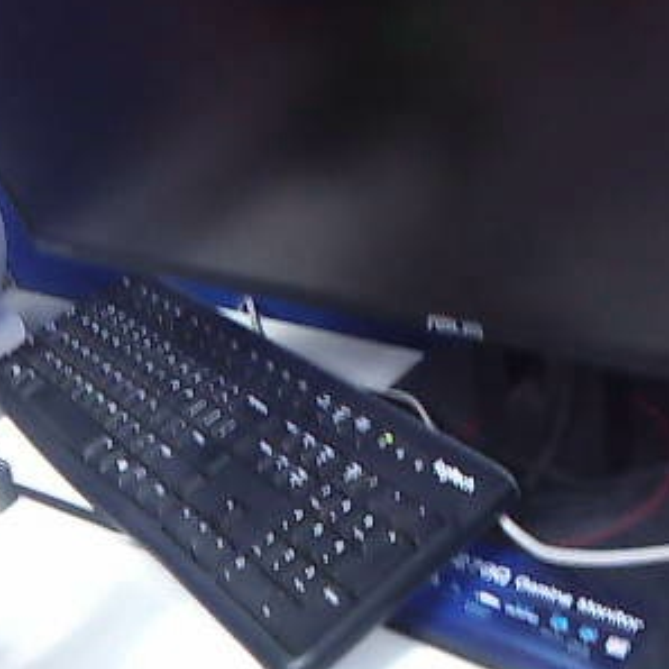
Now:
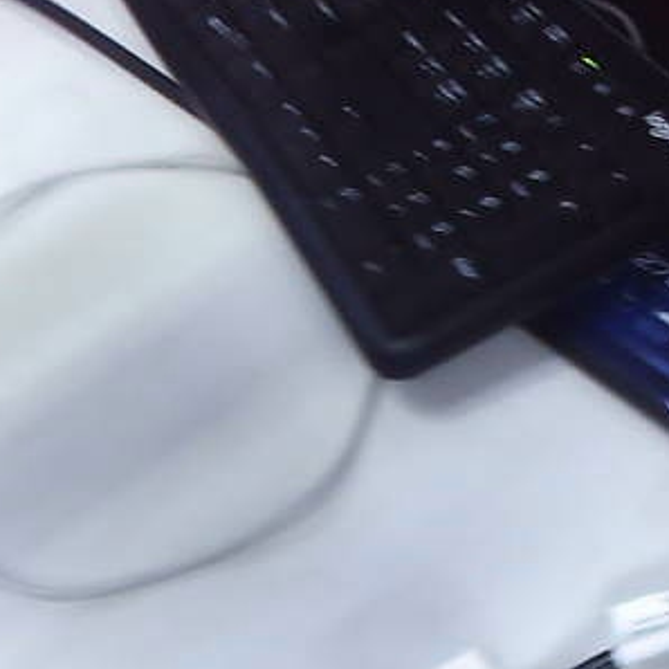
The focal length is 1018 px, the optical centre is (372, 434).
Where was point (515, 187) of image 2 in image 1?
[356, 532]
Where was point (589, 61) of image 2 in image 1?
[390, 436]
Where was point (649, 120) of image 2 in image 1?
[436, 467]
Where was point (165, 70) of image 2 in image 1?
[86, 505]
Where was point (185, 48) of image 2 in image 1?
[102, 486]
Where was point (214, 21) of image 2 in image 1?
[121, 463]
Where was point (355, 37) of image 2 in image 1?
[225, 452]
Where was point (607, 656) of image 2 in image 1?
out of view
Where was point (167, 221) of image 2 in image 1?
[107, 615]
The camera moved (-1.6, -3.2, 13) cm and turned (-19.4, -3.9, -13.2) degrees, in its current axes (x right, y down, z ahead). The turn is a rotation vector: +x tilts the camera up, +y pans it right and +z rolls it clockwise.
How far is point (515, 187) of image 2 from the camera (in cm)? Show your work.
In image 1: (356, 532)
Lens distortion: small
Corrected for the turn = (356, 532) rotated by (19.4, 3.9, 13.2) degrees = (444, 187)
Disparity in x = 444 − 515 = -71 px
Pixels from centre = 444 − 372 = 72 px
Depth = (focal length × move right − pixels from centre × move ahead) / disparity = (1018 × (-1.6) − 72 × 13) / (-71) = (-1628.8 − 936) / (-71) = -2564.8 / (-71) = 36.1 cm
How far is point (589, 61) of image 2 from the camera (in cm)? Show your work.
In image 1: (390, 436)
Lens distortion: small
Corrected for the turn = (390, 436) rotated by (19.4, 3.9, 13.2) degrees = (503, 93)
Disparity in x = 503 − 589 = -86 px
Pixels from centre = 503 − 372 = 131 px
Depth = (focal length × move right − pixels from centre × move ahead) / disparity = (1018 × (-1.6) − 131 × 13) / (-86) = (-1628.8 − 1703) / (-86) = -3331.8 / (-86) = 38.7 cm
